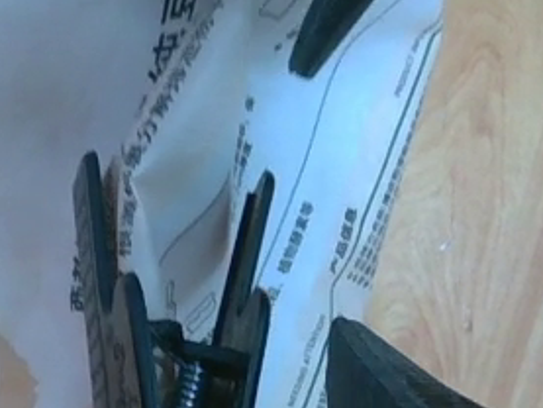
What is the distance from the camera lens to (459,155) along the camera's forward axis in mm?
304

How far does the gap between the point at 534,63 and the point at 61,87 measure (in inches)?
7.60

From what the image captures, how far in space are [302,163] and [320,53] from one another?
0.159 feet

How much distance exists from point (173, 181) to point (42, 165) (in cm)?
4.2

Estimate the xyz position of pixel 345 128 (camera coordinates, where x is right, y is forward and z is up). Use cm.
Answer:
(1.8, 21.7, 1.9)

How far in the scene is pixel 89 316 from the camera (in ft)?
0.512

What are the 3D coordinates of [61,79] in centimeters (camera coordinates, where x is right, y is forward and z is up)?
(-4.5, 17.9, 2.7)

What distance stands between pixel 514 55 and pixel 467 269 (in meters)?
0.079

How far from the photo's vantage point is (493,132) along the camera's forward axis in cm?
30.7

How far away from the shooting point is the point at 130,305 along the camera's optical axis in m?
0.140

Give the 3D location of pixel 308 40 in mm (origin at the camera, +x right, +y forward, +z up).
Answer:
(6, 159, 30)

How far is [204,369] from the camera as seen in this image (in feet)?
0.466

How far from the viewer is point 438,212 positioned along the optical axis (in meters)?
0.299

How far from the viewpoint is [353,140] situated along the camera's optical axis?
21.9 cm

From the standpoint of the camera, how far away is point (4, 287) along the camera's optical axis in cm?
18.2

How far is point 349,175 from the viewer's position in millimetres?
221

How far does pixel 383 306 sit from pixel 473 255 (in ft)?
0.119
